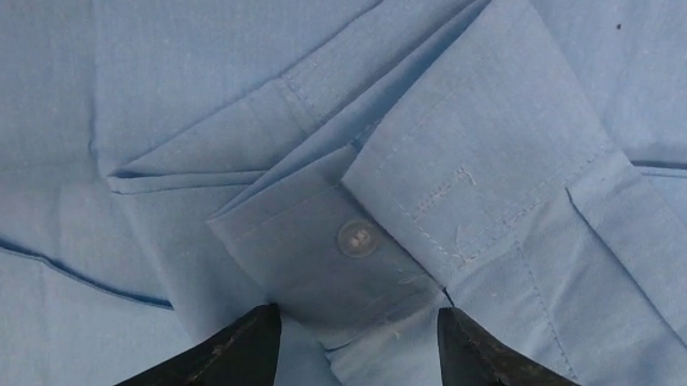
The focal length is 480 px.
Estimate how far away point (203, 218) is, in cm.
14.3
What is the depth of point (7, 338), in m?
0.164
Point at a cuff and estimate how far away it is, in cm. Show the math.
Position in the image: (348, 232)
Edge pixels: (279, 182), (369, 330)
Apparent span = √((369 − 279)² + (330 − 182)²) = 173 px
Real span ≈ 5.6 cm
Depth = focal length × real span ÷ apparent span = 480 × 5.6 ÷ 173 = 15.5 cm
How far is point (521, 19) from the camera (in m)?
0.133
